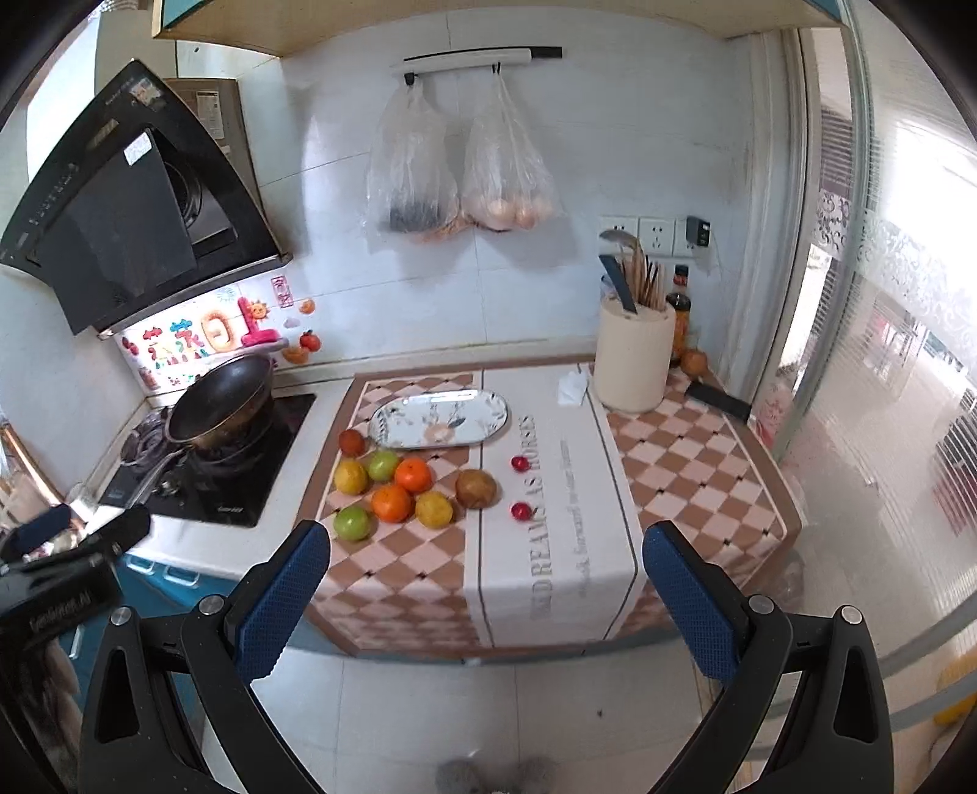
the knife block @ (632, 342) observed depth:
63.0 centimeters
the oval floral plate @ (466, 417) maximum length:
27.9 centimeters
the oval floral plate @ (466, 417) distance from viewpoint:
75.5 centimeters
